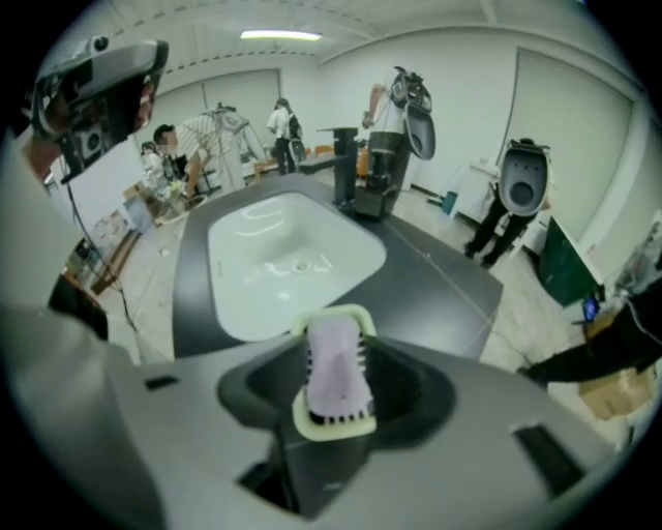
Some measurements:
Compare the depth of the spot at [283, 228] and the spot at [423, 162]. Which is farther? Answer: spot at [423, 162]
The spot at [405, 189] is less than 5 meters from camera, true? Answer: Yes.
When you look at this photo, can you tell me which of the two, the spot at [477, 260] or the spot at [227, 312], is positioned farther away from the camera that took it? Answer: spot at [477, 260]
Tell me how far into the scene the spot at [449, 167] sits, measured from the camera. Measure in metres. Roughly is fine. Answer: 1.8
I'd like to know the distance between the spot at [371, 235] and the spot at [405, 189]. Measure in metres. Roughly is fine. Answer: 2.8
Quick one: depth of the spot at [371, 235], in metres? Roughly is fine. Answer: 0.3
